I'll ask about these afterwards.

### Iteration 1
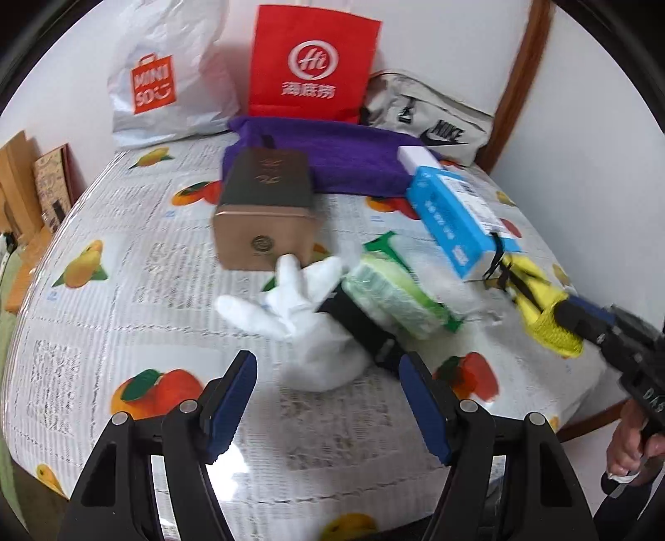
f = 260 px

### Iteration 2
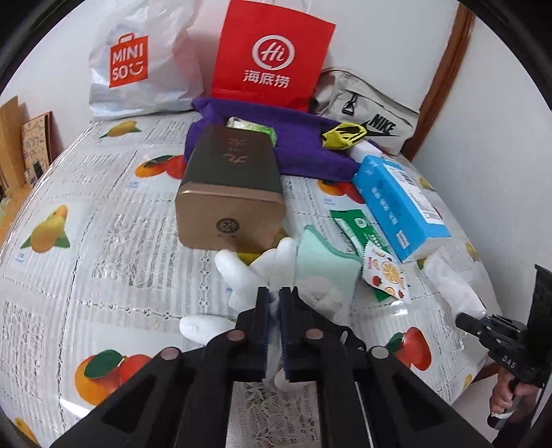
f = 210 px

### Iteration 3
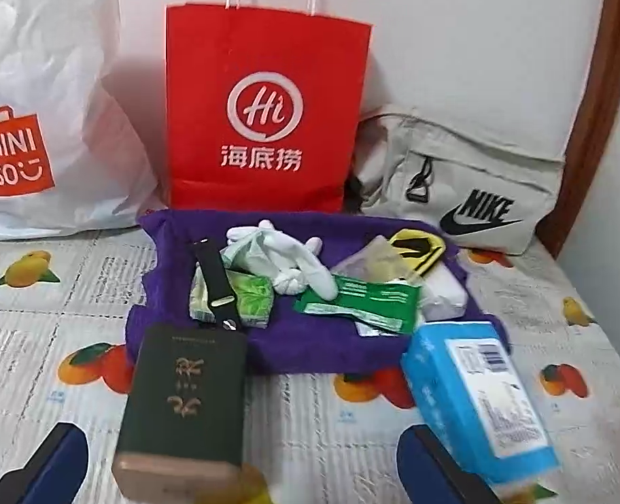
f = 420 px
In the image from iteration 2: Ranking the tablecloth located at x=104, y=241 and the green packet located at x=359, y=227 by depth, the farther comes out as the green packet.
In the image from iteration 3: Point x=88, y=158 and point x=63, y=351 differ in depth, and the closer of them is point x=63, y=351.
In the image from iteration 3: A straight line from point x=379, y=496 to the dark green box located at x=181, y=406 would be 16.6 cm long.
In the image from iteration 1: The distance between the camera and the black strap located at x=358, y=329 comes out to 17.4 cm.
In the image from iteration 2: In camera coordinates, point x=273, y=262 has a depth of 16.8 cm.
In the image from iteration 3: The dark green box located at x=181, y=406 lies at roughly 24.2 cm from the camera.
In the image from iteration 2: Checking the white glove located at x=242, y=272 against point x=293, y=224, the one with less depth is the white glove located at x=242, y=272.
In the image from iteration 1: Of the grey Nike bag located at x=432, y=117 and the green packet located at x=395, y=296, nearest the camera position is the green packet.
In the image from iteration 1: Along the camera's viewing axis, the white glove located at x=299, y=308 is 17.7 cm out.
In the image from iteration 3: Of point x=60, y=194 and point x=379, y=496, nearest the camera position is point x=379, y=496.
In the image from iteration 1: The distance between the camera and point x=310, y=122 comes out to 39.8 cm.
